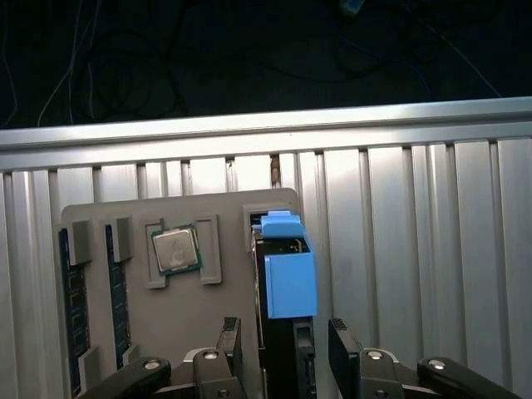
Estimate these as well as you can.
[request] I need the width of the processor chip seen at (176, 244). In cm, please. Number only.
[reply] 3.6
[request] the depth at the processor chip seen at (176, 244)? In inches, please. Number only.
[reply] 10.7
